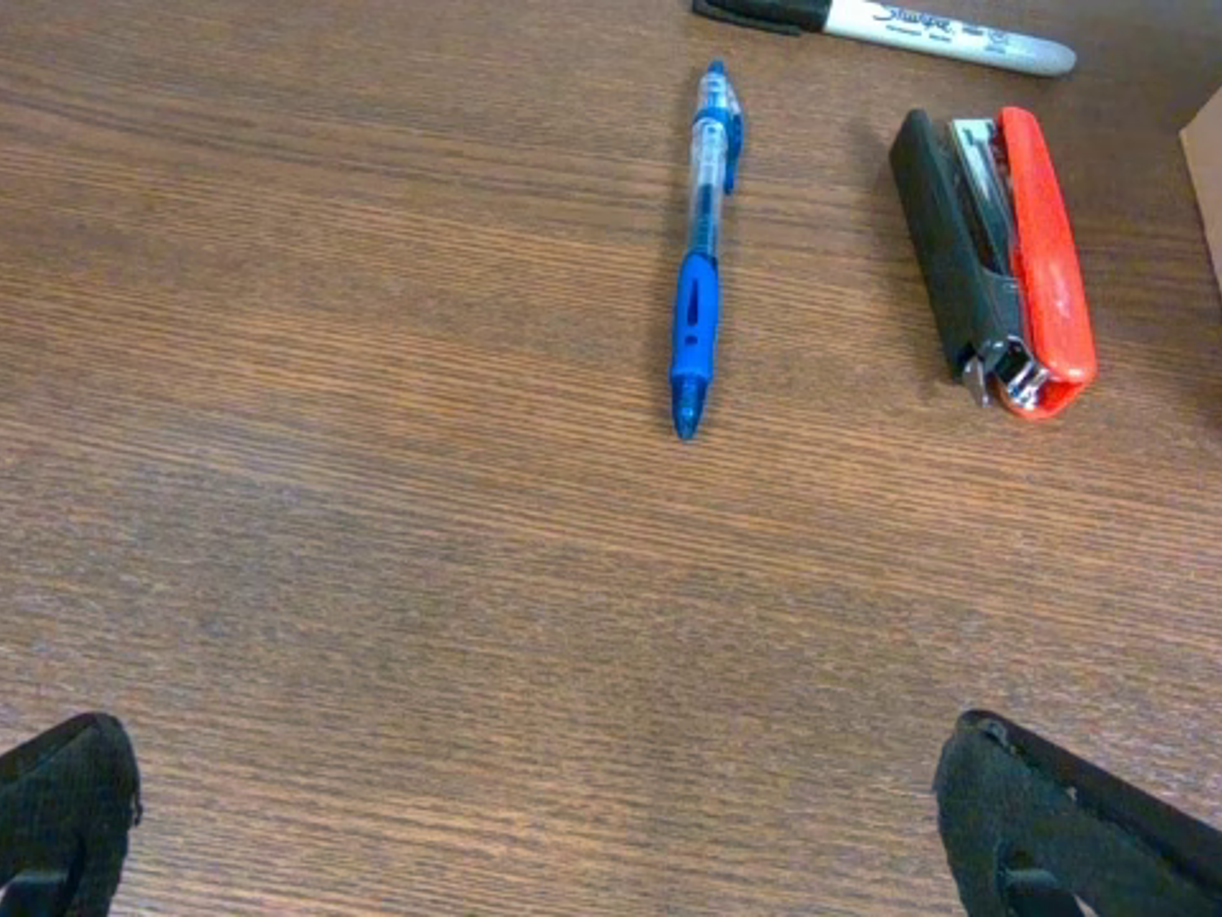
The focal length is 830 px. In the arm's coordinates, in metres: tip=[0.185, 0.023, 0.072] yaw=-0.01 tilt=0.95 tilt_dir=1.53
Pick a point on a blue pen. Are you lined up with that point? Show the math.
Blue pen: pixel (698, 255)
Spot straight below the gripper: (524, 818)
Error right in the image ≈ 0.046 m
Error up in the image ≈ 0.144 m
Image right, in the arm's axes = (cos(yaw), sin(yaw)) = (cos(-0.01), sin(-0.01)) = (1.000, -0.010)
Image up, in the arm's axes = (-sin(yaw), cos(yaw)) = (0.010, 1.000)
Move = error right * image right + error up * image up = 0.046 * (1.000, -0.010) + 0.144 * (0.010, 1.000) = (0.047, 0.144) m
Target = tip + move = (0.185, 0.023) + (0.047, 0.144) = (0.232, 0.167) m
Length of the move = sqrt(0.047^2 + 0.144^2) = 0.151 m
Lined up (within 0.02 m)? 0.151 >= 0.02, so no
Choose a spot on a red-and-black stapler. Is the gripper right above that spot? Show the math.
Red-and-black stapler: pixel (1001, 255)
Spot straight below the gripper: (524, 818)
Error right in the image ≈ 0.129 m
Error up in the image ≈ 0.141 m
Image right, in the arm's axes = (cos(yaw), sin(yaw)) = (cos(-0.01), sin(-0.01)) = (1.000, -0.010)
Image up, in the arm's axes = (-sin(yaw), cos(yaw)) = (0.010, 1.000)
Move = error right * image right + error up * image up = 0.129 * (1.000, -0.010) + 0.141 * (0.010, 1.000) = (0.130, 0.140) m
Target = tip + move = (0.185, 0.023) + (0.130, 0.140) = (0.315, 0.163) m
Length of the move = sqrt(0.130^2 + 0.140^2) = 0.191 m
Lined up (within 0.02 m)? 0.191 >= 0.02, so no
